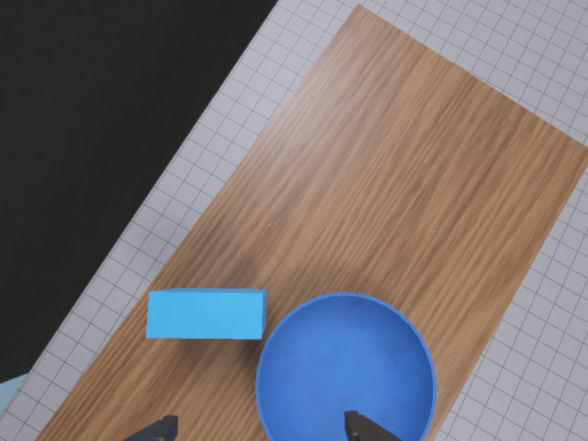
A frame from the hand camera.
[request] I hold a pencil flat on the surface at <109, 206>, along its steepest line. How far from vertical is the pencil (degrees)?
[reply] 0 degrees
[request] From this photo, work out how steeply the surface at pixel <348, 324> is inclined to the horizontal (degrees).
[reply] 25 degrees
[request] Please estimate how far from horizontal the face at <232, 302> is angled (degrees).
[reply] 0 degrees
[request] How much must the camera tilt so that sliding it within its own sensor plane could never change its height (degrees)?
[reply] 9 degrees
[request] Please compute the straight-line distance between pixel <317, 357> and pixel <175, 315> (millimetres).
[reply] 151 millimeters
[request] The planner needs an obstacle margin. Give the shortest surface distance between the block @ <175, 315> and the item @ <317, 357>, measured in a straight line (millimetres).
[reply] 7 millimeters
